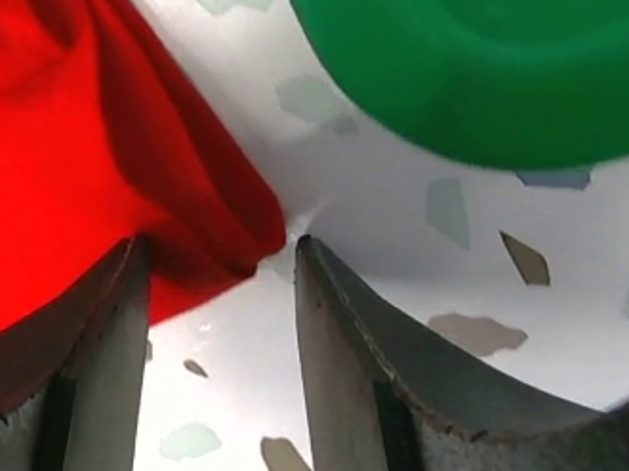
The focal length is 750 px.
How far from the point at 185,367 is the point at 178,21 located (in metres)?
0.084

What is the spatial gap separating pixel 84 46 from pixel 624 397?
4.65 inches

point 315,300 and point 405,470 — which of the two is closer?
point 405,470

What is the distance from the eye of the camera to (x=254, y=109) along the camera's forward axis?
0.139 metres

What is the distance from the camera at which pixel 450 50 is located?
0.062 m

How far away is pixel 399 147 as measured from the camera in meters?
0.135

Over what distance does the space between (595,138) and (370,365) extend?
0.120 feet

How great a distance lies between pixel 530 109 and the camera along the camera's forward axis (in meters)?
0.063

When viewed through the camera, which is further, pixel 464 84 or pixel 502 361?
pixel 502 361

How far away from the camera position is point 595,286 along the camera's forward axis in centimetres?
14.0

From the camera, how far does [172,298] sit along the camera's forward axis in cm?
16.5

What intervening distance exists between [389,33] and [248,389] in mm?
129

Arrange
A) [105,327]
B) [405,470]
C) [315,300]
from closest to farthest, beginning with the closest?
[405,470]
[105,327]
[315,300]

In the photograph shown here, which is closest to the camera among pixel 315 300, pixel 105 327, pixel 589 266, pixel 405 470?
pixel 405 470

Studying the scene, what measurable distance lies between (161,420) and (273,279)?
5.9 centimetres

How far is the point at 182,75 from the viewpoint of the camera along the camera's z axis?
0.139 metres

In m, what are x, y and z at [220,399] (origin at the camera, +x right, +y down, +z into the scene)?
(-0.023, 0.039, 0.182)

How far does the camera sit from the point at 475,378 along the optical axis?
0.273ft

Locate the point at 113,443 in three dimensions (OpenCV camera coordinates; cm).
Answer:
(-2.7, 2.8, 10.2)

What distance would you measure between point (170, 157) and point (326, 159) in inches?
1.16

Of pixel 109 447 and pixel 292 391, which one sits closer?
pixel 109 447

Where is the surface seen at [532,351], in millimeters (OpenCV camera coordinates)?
(41, 22, 150)

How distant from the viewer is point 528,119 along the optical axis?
6.3 cm
